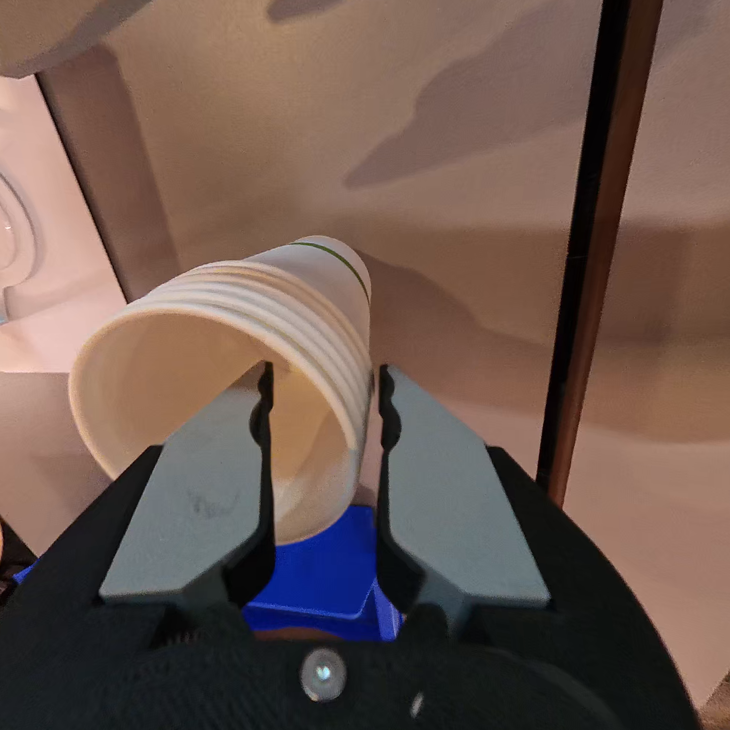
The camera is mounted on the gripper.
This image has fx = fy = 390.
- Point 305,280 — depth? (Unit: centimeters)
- ~12.5 centimeters
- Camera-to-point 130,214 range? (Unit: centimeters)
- ~23.2 centimeters
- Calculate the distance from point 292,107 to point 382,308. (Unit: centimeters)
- ~10.9 centimeters
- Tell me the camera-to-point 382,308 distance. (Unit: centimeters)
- ~24.1 centimeters
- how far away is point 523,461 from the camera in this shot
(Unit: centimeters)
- ~28.1 centimeters
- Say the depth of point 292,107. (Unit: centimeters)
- ~20.0 centimeters
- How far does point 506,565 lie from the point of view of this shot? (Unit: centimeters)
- ~6.7 centimeters
